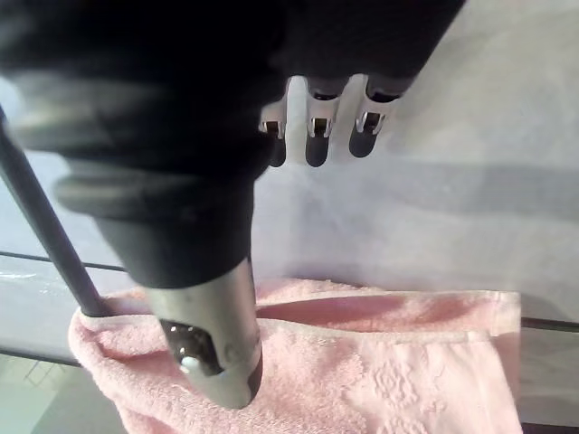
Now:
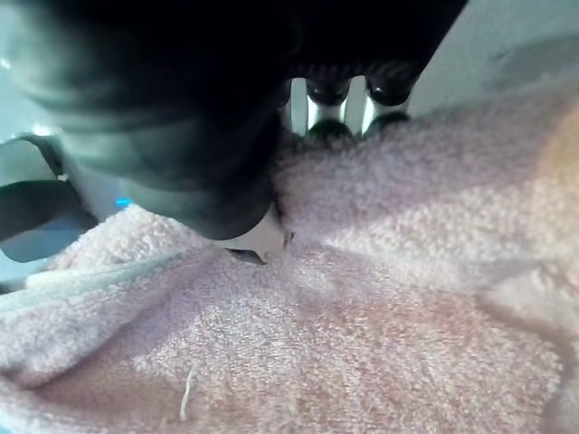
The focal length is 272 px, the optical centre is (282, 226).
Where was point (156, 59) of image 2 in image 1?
on the gripper
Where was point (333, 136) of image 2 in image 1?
moved
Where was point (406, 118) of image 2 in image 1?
moved
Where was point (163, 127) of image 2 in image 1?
on the gripper
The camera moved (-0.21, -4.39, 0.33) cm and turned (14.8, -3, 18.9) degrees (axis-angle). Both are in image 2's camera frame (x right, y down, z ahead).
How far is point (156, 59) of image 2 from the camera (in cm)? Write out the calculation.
In image 1: it moves with the camera, so can't triangulate
Depth by eye ≈ 3.4 cm
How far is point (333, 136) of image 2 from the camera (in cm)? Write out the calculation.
In image 1: it moved, so can't triangulate
Depth by eye ≈ 9.1 cm
